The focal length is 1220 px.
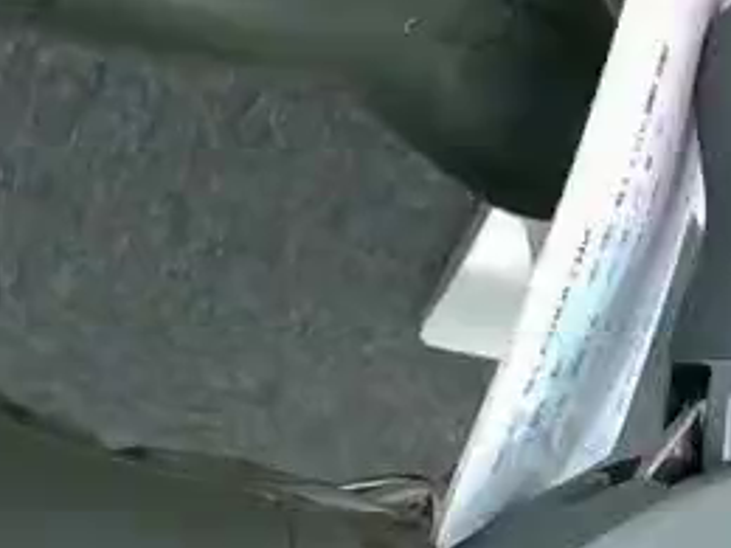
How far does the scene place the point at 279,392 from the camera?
1.416 metres

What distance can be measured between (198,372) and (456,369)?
29.4 cm

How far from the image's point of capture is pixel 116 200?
1232 millimetres

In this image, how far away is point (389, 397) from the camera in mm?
1463

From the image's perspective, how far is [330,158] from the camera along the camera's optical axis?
126.0cm

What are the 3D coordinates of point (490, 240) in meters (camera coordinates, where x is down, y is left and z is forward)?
(-0.037, -0.138, 1.323)

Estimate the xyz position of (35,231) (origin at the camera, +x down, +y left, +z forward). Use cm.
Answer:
(-4.0, 29.4, 122.9)

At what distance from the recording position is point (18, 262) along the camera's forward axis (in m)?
1.242

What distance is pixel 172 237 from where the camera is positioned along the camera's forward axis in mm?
1270

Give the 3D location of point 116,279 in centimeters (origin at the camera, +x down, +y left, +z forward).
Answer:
(0.5, 23.2, 128.1)

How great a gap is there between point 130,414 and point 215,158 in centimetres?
31.7

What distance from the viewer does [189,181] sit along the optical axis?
1.237m

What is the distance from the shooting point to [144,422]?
1.392 metres

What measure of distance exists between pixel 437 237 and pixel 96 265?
1.123ft

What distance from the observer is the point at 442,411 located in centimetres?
149.6
